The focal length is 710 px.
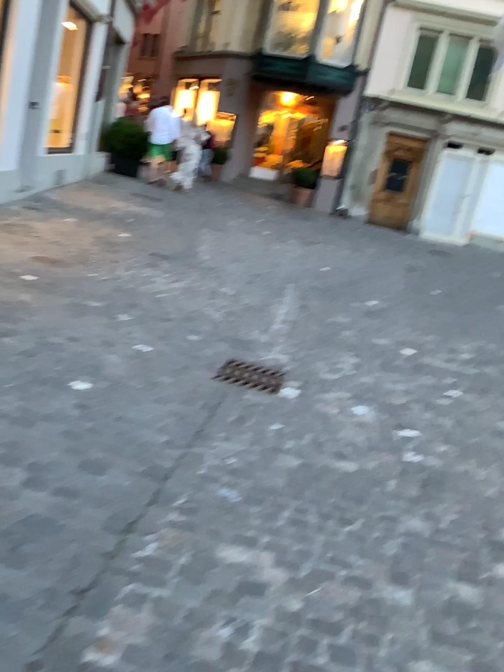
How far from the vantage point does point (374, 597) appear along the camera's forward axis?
2.20 m

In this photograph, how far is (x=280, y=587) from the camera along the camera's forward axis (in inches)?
85.0

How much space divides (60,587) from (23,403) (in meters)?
1.20

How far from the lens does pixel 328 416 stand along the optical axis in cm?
371

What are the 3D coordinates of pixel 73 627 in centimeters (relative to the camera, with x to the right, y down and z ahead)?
(-45, 74, 182)

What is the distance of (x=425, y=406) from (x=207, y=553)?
2.23 metres

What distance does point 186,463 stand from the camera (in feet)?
9.37

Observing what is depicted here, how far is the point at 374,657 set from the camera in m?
1.93

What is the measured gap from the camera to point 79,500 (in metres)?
2.40

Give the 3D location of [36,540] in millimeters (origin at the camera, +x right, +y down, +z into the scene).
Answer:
(-642, 610, 2130)

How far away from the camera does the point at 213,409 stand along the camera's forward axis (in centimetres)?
346

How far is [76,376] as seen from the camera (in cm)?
343

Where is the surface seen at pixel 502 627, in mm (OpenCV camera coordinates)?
(757, 882, 2157)

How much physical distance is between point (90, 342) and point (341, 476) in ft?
5.51

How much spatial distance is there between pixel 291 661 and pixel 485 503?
1.43 meters

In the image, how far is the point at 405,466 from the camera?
3.23 m
